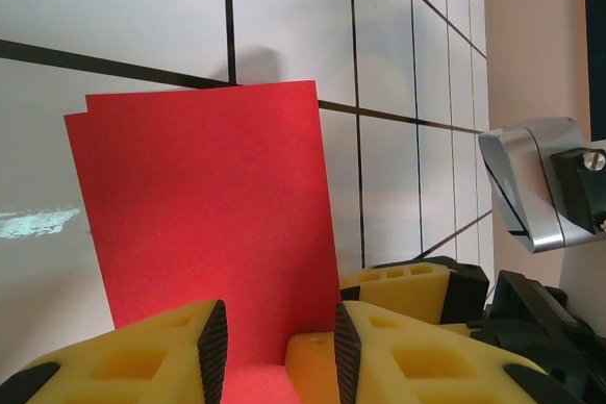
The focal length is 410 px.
The Euclidean distance from the gripper fingertips to the red paper near (210, 190) is 49 millimeters.
